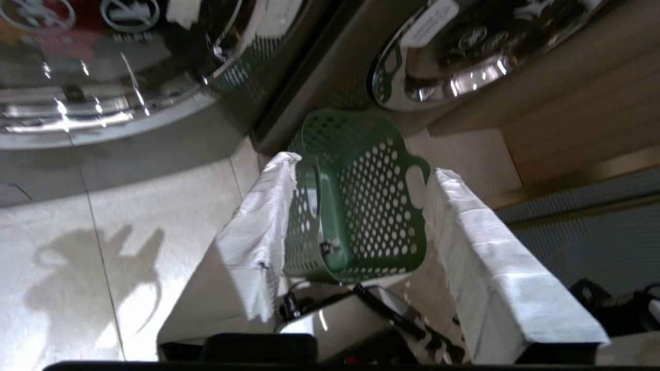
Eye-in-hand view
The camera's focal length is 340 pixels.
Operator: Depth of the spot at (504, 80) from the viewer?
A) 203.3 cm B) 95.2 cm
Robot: B
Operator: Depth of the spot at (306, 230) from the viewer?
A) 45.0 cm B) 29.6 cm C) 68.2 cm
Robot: C
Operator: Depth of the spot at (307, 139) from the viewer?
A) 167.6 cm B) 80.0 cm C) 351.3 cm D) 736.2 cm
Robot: B
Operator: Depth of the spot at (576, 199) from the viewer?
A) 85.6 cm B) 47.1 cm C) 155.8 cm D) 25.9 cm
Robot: A
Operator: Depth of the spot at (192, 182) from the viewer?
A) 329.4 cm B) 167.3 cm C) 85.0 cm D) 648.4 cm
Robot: C
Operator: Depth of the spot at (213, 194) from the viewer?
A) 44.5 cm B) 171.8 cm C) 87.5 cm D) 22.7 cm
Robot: C
